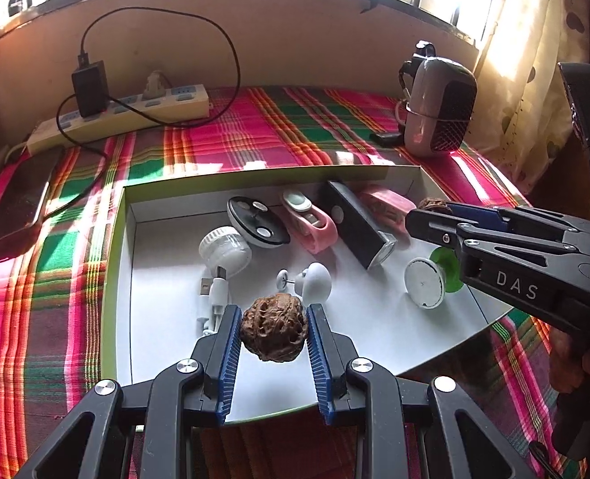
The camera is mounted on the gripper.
[INFO] the sunlit plaid tabletop seen at x=273, y=135 observed depth: 30 centimetres
[INFO] depth at the white tray seen at x=165, y=341: 13 centimetres
[INFO] nearest pick (the spot at x=168, y=364, the spot at x=353, y=24): the spot at x=168, y=364
[INFO] viewer distance to the spot at x=241, y=351: 14 centimetres
[INFO] viewer distance to the spot at x=300, y=73: 43 centimetres
